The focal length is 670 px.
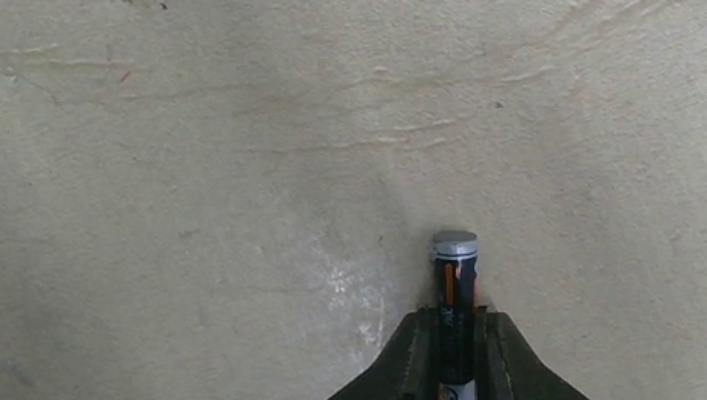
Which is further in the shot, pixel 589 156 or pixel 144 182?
pixel 144 182

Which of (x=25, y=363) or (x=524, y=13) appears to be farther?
(x=25, y=363)

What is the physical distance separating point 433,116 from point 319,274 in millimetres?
45

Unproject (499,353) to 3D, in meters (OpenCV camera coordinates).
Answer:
(0.024, 0.025, 0.107)

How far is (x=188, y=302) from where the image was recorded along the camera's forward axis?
0.166 meters

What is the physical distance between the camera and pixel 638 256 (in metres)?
0.141

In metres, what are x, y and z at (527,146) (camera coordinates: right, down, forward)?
(0.038, -0.012, 0.141)

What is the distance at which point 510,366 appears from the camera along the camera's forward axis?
0.099 m

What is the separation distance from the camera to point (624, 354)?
0.146 m

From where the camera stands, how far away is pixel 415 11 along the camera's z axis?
0.141m

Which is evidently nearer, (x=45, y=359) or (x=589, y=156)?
(x=589, y=156)

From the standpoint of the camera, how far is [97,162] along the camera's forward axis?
0.164 m

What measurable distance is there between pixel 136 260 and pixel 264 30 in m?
0.062

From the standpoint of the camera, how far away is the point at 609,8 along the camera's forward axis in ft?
0.433

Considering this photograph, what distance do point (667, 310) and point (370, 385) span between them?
0.082m

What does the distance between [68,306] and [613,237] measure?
0.130 m

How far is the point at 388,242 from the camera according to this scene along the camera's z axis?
0.500 ft

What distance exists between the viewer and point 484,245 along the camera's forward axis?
14.8 centimetres

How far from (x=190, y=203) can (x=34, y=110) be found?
0.134 ft

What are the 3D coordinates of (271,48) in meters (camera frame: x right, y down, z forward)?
(-0.017, -0.033, 0.150)
